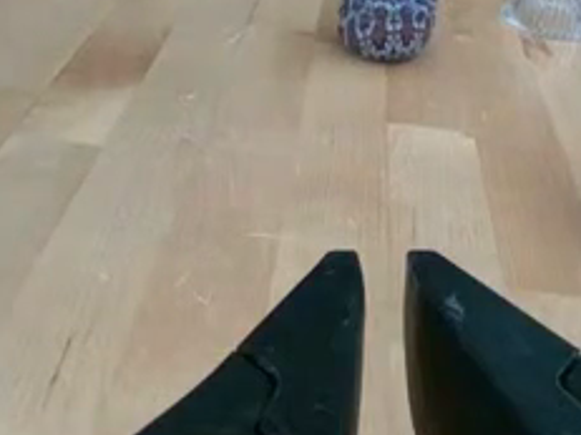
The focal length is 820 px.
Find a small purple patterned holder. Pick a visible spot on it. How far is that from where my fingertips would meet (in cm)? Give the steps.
Where the fingertips would meet: pixel (377, 286), depth ≈ 11.0 cm
Small purple patterned holder: pixel (391, 6), depth ≈ 50.7 cm
Ahead = object depth - fingertip depth = 50.7 - 11.0 = 39.7 cm
Right of the fingertips ≈ 4.5 cm
Down from the fingertips ≈ -10.5 cm
Distance = sqrt(ahead^2 + right^2 + down^2) = sqrt(39.7^2 + 4.5^2 + (-10.5)^2) = 41.3 cm
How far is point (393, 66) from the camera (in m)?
0.525
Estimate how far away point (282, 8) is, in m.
0.598
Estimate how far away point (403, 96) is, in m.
0.490
